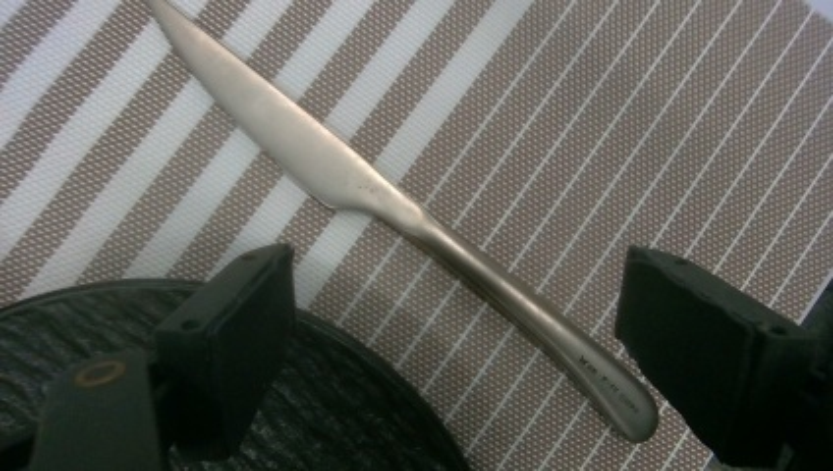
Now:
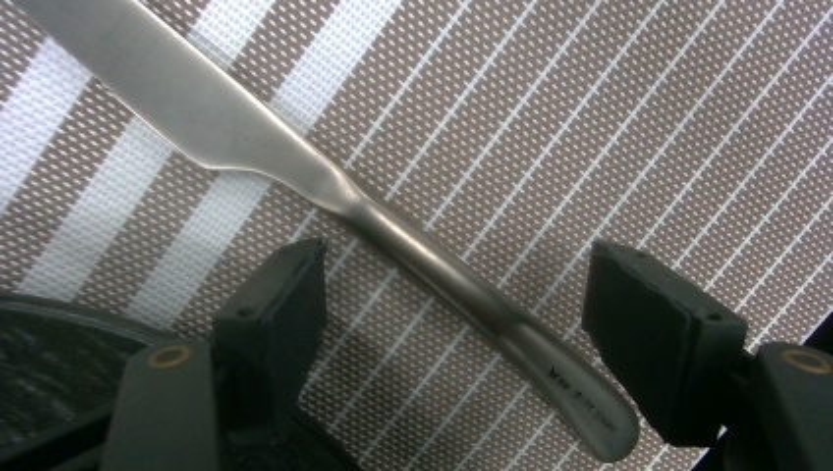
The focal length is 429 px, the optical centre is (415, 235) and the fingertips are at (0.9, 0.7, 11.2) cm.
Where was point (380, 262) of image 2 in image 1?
[447, 275]
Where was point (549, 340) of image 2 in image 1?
[580, 336]
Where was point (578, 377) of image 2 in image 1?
[606, 360]
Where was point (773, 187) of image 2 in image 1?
[751, 194]
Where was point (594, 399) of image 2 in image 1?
[618, 384]
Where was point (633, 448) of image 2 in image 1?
[656, 428]
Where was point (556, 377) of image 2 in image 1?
[586, 364]
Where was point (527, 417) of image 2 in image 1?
[565, 403]
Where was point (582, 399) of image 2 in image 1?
[607, 383]
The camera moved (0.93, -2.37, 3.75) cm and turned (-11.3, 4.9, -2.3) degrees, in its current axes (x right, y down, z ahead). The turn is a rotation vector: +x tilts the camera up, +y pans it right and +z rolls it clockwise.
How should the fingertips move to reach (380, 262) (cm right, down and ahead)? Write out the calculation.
In image 1: (447, 275)
Lens distortion: small
Without the rotation = (447, 275) rotated by (11.3, -4.9, 2.3) degrees = (410, 191)
Parallax in y = 191 - 262 = -71 px
Pixels from centre = 191 - 235 = -44 px
Depth = (focal length × move down - pixels from centre × move ahead) / parallax = (429 × (-2.37) - (-44) × 3.75) / (-71) = (-1016.73 - (-165)) / (-71) = -851.73 / (-71) = 12.0 cm
Right of the camera = (x - centre x) × depth / focal length = (380 - 415) × 12.0 / 429 = -1.0 cm
Down from the camera = (y - centre y) × depth / focal length = (262 - 235) × 12.0 / 429 = 0.8 cm
From the fingertips = (right, down, depth) - fingertips = (-1.0, 0.8, 12.0) - (0.9, 0.7, 11.2) = (-1.9, 0.1, 0.8) cm
Is that point where the fingertips would close? maybe
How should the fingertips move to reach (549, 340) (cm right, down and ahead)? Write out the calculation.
In image 1: (580, 336)
Lens distortion: small
Without the rotation = (580, 336) rotated by (11.3, -4.9, 2.3) degrees = (533, 253)
Parallax in y = 253 - 340 = -87 px
Pixels from centre = 253 - 235 = 18 px
Depth = (focal length × move down - pixels from centre × move ahead) / parallax = (429 × (-2.37) - 18 × 3.75) / (-87) = (-1016.73 - 67.5) / (-87) = -1084.23 / (-87) = 12.5 cm
Right of the camera = (x - centre x) × depth / focal length = (549 - 415) × 12.5 / 429 = 3.9 cm
Down from the camera = (y - centre y) × depth / focal length = (340 - 235) × 12.5 / 429 = 3.1 cm
From the fingertips = (right, down, depth) - fingertips = (3.9, 3.1, 12.5) - (0.9, 0.7, 11.2) = (3.0, 2.4, 1.3) cm
Is that point where the fingertips would close? no
